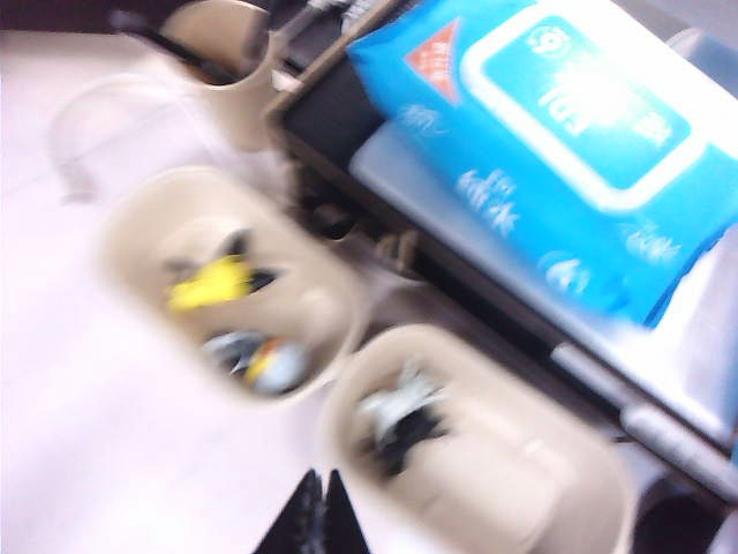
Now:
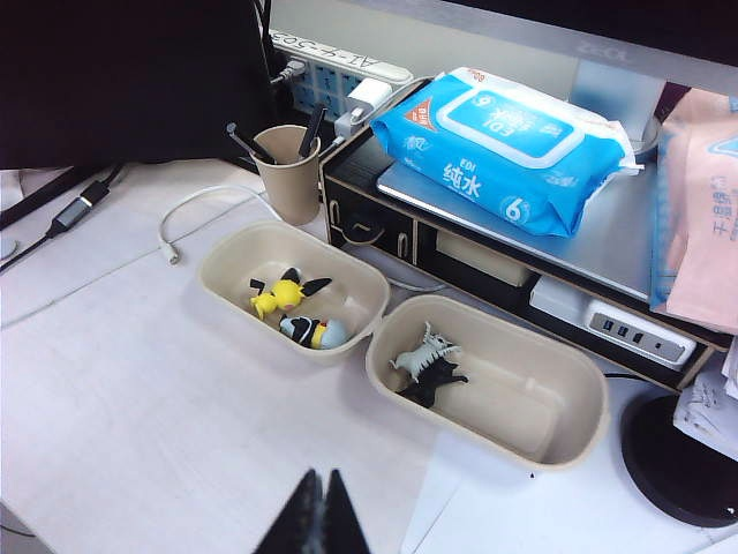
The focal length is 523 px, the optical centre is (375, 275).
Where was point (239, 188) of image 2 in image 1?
[166, 75]
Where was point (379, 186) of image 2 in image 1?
[359, 166]
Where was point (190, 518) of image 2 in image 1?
out of view
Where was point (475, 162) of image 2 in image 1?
[516, 180]
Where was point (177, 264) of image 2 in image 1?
[73, 204]
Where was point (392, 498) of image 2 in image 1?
out of view
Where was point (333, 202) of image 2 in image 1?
[293, 164]
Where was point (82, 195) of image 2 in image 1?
out of view
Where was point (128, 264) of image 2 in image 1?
[8, 198]
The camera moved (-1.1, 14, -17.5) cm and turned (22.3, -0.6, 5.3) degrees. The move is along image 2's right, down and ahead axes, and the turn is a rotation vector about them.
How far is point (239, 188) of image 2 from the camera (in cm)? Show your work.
Match in image 1: (166, 75)
Lens distortion: small
With the camera's turn undone = (166, 75) rotated by (-22.3, 0.6, -5.3) degrees = (177, 306)
Parallax in y = 306 - 188 = 118 px
Pixels from centre = 306 - 275 = 31 px
Depth = (focal length * move down - pixels from centre * move ahead) / parallax = (523 * 14 - 31 * (-17.5)) / 118 = (7322 - (-542.5)) / 118 = 7864.5 / 118 = 66.6 cm
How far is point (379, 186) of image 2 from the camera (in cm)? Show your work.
Match in image 1: (359, 166)
Lens distortion: small
With the camera's turn undone = (359, 166) rotated by (-22.3, 0.6, -5.3) degrees = (364, 374)
Parallax in y = 374 - 186 = 188 px
Pixels from centre = 374 - 275 = 99 px
Depth = (focal length * move down - pixels from centre * move ahead) / parallax = (523 * 14 - 99 * (-17.5)) / 188 = (7322 - (-1732.5)) / 188 = 9054.5 / 188 = 48.2 cm
